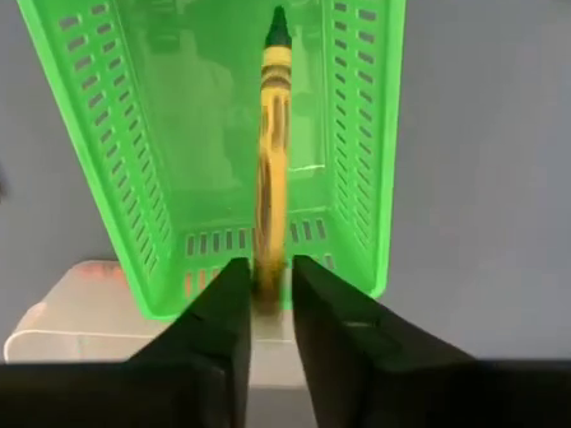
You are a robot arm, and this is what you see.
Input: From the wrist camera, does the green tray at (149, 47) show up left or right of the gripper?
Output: Left!
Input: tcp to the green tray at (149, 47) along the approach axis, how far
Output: The green tray at (149, 47): 3.9 inches.
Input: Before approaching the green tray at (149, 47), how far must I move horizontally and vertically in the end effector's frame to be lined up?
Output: Go 1.8 inches left and 2.3 inches up.
